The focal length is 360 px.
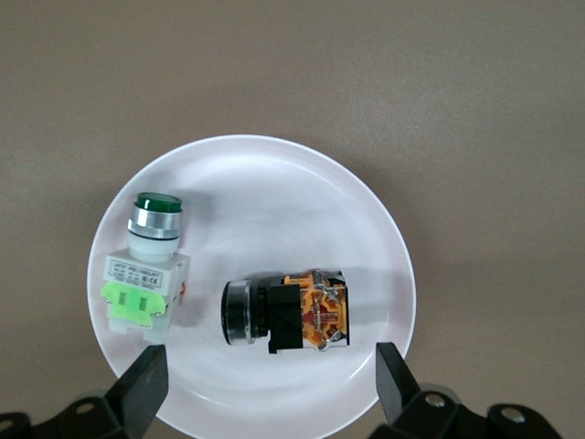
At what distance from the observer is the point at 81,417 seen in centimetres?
9.9

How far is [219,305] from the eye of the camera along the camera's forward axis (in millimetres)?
218

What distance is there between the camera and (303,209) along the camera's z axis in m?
0.203

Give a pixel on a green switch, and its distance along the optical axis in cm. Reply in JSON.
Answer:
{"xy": [147, 270], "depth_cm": 18.6}

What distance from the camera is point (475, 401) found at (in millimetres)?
218

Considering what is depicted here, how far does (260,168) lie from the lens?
0.198 meters

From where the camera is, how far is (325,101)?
0.195 metres

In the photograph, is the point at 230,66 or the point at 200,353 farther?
the point at 200,353

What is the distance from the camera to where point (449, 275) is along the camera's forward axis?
0.677 feet

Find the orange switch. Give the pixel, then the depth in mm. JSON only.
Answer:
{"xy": [289, 310], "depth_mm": 185}

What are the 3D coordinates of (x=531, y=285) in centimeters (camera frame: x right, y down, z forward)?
(13.8, 3.8, 20.4)

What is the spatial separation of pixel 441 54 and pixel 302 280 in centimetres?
14.3

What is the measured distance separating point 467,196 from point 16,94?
26.7 cm

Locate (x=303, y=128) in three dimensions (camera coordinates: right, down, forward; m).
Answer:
(0.005, -0.052, 0.199)

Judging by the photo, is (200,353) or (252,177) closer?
(252,177)

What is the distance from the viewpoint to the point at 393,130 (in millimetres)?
195

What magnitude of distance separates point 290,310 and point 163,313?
7.0 centimetres

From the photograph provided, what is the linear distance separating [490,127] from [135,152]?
201 millimetres
